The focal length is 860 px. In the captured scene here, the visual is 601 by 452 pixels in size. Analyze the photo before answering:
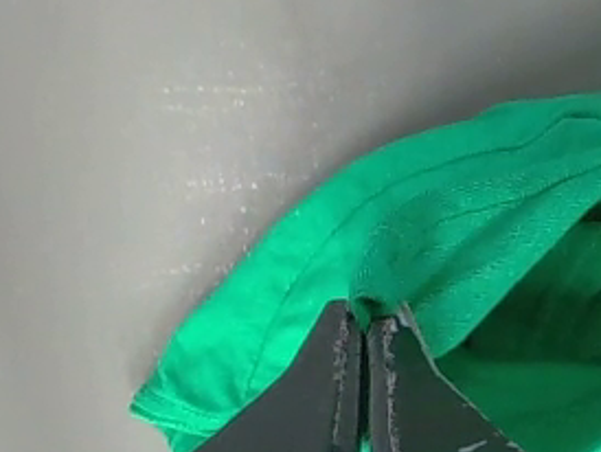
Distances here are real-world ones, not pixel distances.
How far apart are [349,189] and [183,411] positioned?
0.113 m

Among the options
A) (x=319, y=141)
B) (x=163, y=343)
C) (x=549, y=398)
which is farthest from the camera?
(x=163, y=343)

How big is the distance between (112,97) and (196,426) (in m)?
0.126

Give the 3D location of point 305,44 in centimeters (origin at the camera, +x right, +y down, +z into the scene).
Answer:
(0.2, -5.8, 27.2)

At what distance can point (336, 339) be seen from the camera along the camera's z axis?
12.0 cm

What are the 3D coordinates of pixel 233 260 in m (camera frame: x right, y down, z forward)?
(-0.023, 0.012, 0.305)

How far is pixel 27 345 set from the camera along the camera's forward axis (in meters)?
0.345

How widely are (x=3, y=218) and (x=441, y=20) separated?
180 mm

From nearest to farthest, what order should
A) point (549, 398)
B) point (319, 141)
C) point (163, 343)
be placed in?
point (549, 398), point (319, 141), point (163, 343)

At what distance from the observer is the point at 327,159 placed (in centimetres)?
28.2

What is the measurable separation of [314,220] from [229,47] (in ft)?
0.206

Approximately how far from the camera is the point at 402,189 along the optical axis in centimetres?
26.5

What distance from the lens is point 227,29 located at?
27.8cm

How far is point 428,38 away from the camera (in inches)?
10.22

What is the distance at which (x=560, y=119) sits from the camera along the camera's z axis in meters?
0.242

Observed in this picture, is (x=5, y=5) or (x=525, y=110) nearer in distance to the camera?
(x=525, y=110)

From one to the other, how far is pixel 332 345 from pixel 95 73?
206 millimetres

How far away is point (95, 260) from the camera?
322mm

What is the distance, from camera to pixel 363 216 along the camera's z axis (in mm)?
273

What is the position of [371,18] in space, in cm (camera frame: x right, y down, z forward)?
(2.2, -6.4, 26.3)

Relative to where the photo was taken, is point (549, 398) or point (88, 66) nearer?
point (549, 398)

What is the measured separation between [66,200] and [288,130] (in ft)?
0.297
